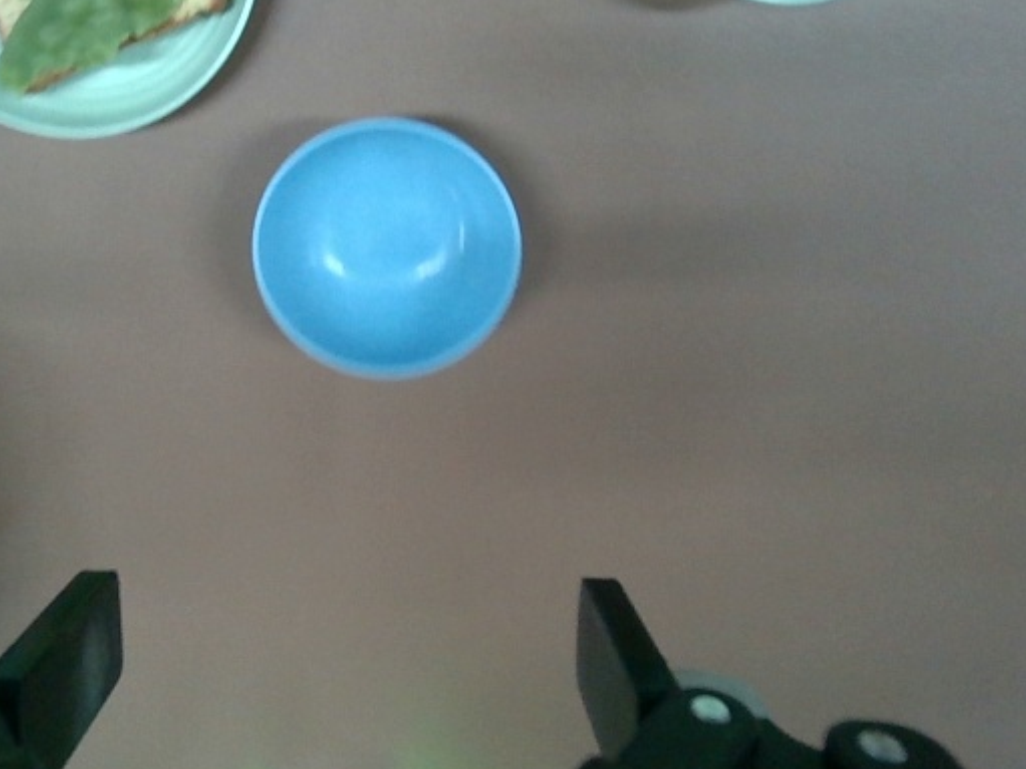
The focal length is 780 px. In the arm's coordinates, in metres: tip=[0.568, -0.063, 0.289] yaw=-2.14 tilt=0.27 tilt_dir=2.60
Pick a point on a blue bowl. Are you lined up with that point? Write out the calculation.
Blue bowl: at (386, 245)
Spot straight below the gripper: (376, 253)
Offset right in the image ≈ 0.005 m
Offset up in the image ≈ 0.005 m
Image right, in the arm's axes = (cos(yaw), sin(yaw)) = (cos(-2.14), sin(-2.14)) = (-0.539, -0.842)
Image up, in the arm's axes = (-sin(yaw), cos(yaw)) = (0.842, -0.539)
Move = offset right · image right + offset up · image up = 0.005 · (-0.539, -0.842) + 0.005 · (0.842, -0.539) = (0.002, -0.007) m
Target = tip + move = (0.568, -0.063) + (0.002, -0.007) = (0.570, -0.070) m
Length of the move = √(0.002² + (-0.007)²) = 0.007 m
Lined up (within 0.02 m)? 0.007 < 0.02, so yes
